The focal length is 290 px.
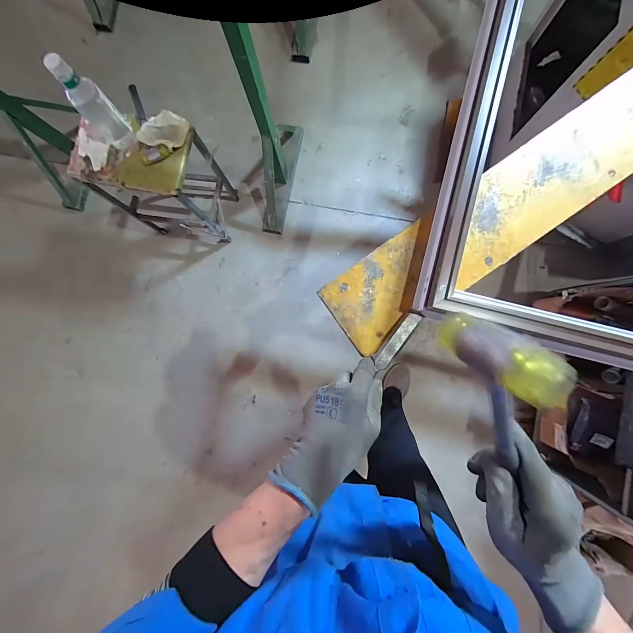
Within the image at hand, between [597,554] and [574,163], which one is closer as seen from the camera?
[574,163]

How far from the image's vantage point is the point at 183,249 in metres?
1.365

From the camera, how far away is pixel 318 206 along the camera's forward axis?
137.4 centimetres

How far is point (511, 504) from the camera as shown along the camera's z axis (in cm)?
26.4

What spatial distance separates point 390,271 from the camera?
413 millimetres

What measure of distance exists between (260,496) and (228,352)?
3.553 ft

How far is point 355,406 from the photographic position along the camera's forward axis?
33.0 cm

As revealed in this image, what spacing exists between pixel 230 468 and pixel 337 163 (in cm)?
148.4

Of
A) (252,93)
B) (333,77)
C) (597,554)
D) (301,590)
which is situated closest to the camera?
(301,590)

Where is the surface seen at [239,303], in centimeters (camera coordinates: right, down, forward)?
(-36.3, -6.0, 138.1)

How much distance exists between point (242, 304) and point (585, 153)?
1.226m

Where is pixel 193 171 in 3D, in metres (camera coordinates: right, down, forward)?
(-0.474, -0.558, 1.125)

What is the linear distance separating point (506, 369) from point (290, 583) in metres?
0.292

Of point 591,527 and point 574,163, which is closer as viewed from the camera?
point 574,163

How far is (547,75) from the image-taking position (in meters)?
1.303

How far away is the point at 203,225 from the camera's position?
1.178 metres

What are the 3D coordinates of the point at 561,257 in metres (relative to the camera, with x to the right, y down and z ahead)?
(1.101, -0.266, 1.314)

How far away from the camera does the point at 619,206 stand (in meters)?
1.071

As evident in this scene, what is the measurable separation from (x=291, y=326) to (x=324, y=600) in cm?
113.4

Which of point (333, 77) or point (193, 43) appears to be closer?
point (193, 43)

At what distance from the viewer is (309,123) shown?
137.0 cm

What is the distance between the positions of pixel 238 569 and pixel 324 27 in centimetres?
197.0

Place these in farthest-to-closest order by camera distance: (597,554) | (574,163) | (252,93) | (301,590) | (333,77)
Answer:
1. (333,77)
2. (597,554)
3. (252,93)
4. (574,163)
5. (301,590)
